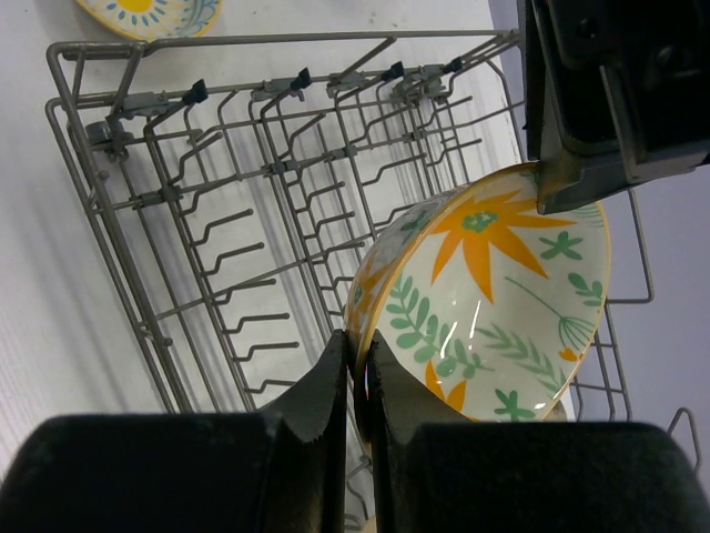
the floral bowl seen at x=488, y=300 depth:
20 cm.
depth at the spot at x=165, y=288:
37 cm.
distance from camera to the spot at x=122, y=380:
35 cm.
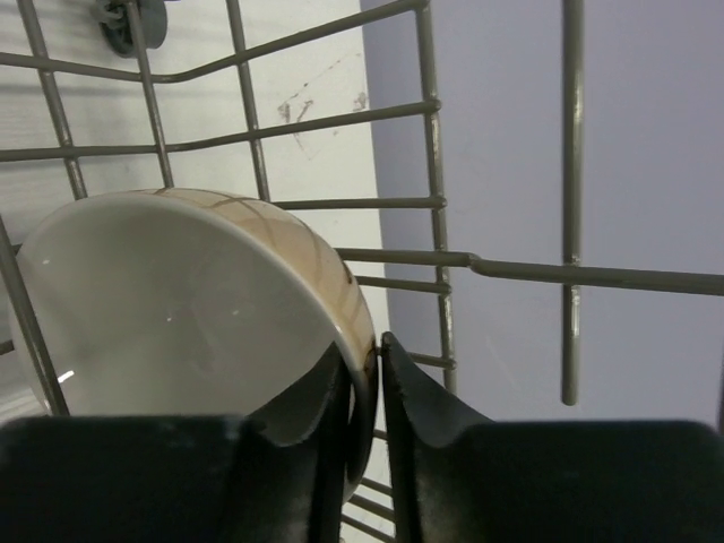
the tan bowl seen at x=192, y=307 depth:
16 cm.
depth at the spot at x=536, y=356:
41 cm.
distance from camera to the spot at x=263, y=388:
17 cm.
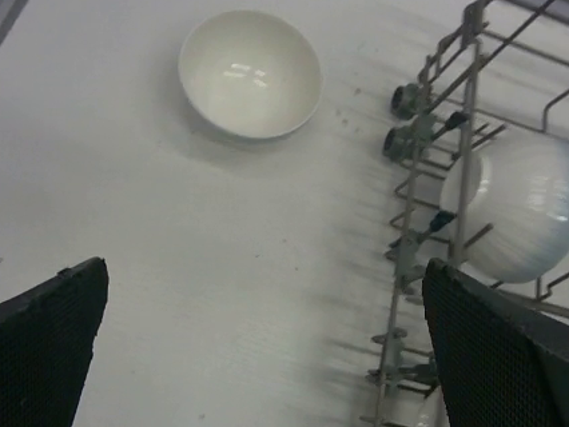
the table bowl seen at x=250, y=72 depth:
48 cm.
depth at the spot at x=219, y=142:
46 cm.
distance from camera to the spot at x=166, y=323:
41 cm.
